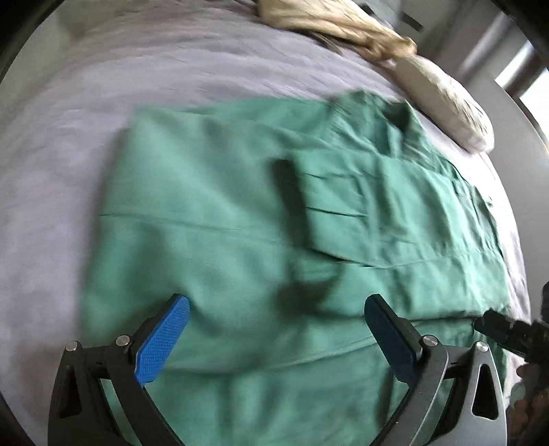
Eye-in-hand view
[request] Depth to the spot at pixel column 353, row 383, please. I need it in m. Round it.
[reply] 0.11 meters
[request] Estimate depth: the spot at pixel column 138, row 250. I need it in m. Round it.
[reply] 0.11 meters
[request] I'd like the distance from the camera to the spot at pixel column 149, row 316. I need it in m. Round it.
[reply] 0.10 meters
[request] Where along the depth axis is the spot at pixel column 298, row 377, counting from the camera (m)? Round it.
[reply] 0.11 meters
[request] Okay, the spot at pixel column 310, row 284 versus the spot at pixel column 246, row 107: which one's closer to the camera?
[reply] The spot at pixel column 310, row 284
[request] For the log: distance between the spot at pixel column 149, row 316 and the spot at pixel column 353, row 383 (m)? Round it.
[reply] 0.14 meters
[request] Give me the depth of the spot at pixel column 275, row 223. I need it in m. Round it.
[reply] 0.14 meters
